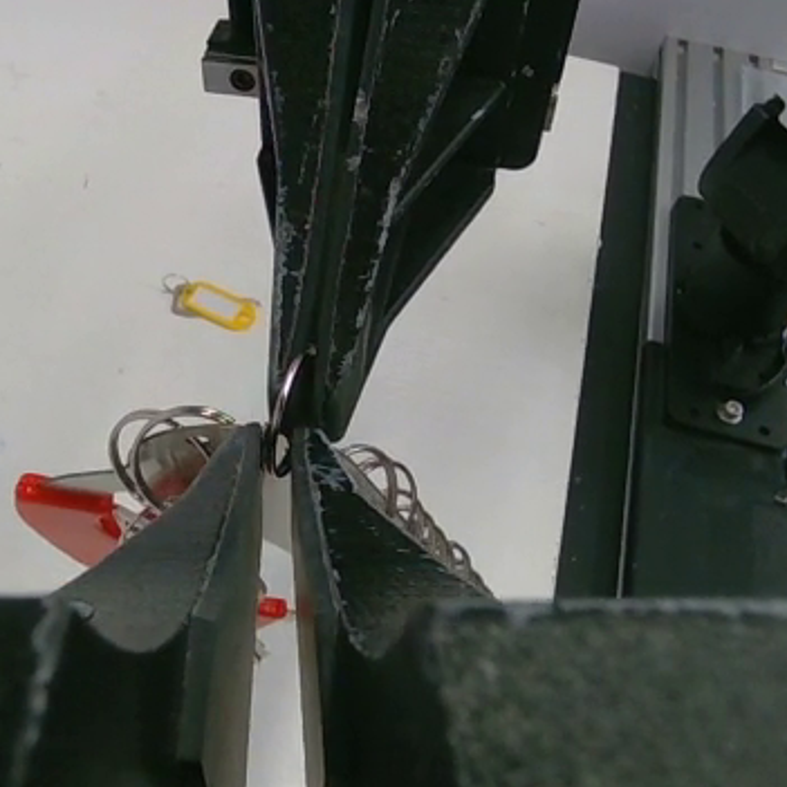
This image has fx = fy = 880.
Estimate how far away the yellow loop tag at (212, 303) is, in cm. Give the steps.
Real size ≈ 5.4 cm
Opposite edges: (176, 289), (255, 320)
Size in the image = √((255 - 176)² + (320 - 289)²) = 85 px
Distance = focal length × real size / size in the image = 880 × 5.4 / 85 = 55.9 cm
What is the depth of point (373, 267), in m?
0.147
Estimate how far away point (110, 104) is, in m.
0.653
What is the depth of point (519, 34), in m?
0.168
